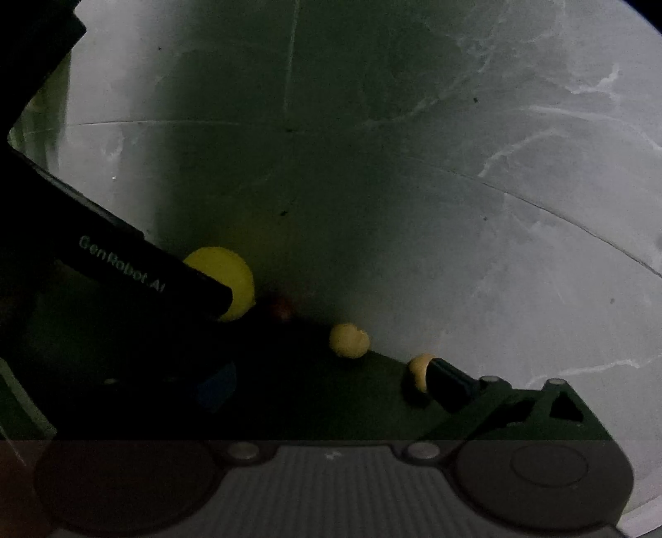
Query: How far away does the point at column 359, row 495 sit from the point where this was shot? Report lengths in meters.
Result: The point at column 359, row 495 appears at a camera distance of 0.043 m.
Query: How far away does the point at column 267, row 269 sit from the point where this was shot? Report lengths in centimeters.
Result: The point at column 267, row 269 sits 23.3 cm from the camera.
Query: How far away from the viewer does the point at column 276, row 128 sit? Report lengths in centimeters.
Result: In camera coordinates, the point at column 276, row 128 has a depth of 16.7 cm.
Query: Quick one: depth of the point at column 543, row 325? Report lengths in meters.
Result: Relative to the camera, the point at column 543, row 325 sits at a depth of 0.173 m.
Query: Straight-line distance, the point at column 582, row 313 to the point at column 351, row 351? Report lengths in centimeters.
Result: The direct distance between the point at column 582, row 313 and the point at column 351, row 351 works out to 16.2 cm.
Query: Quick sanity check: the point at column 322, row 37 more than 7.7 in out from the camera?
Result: no
